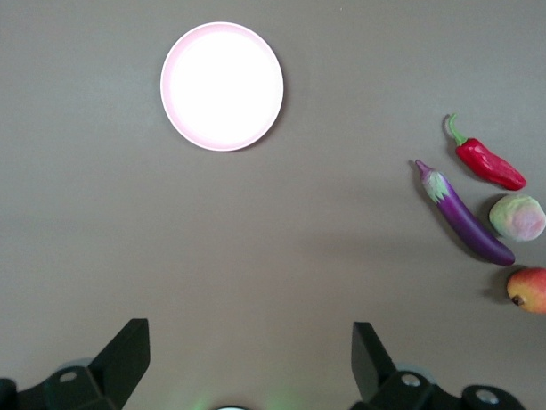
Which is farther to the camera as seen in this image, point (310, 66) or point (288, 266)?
point (288, 266)

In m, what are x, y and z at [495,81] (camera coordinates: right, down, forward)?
(0.366, -0.203, 0.567)

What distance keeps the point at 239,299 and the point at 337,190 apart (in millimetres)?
271

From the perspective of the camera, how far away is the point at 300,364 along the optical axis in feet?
2.189

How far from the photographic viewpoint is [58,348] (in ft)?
2.224

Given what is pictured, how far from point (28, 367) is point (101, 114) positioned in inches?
20.98

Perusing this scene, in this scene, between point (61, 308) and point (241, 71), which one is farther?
point (61, 308)

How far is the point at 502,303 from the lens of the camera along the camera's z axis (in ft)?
2.080

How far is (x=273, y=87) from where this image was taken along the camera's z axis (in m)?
0.562

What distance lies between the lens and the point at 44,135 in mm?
603

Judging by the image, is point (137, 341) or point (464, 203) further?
point (464, 203)

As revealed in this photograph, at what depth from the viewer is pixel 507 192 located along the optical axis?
0.601m

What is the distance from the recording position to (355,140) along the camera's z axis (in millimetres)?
590

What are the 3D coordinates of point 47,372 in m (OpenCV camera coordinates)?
(-0.458, 0.340, 0.688)

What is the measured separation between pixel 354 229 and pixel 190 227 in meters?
0.297

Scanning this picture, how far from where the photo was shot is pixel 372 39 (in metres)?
0.561

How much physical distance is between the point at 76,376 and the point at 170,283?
56.6cm
